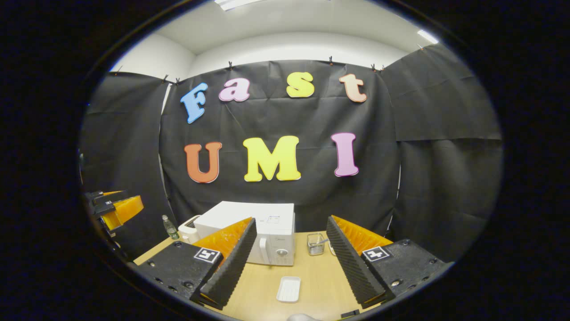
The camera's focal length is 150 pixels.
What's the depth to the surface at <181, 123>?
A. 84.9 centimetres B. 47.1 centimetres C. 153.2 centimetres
A
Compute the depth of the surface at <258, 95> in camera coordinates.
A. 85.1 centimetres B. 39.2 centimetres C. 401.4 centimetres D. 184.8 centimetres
A
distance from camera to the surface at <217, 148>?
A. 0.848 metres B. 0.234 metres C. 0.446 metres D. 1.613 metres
A
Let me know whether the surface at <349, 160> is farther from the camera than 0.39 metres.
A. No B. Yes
B
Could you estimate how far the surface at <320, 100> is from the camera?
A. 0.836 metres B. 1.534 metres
A
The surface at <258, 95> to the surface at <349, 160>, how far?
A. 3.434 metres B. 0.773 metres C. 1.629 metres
B
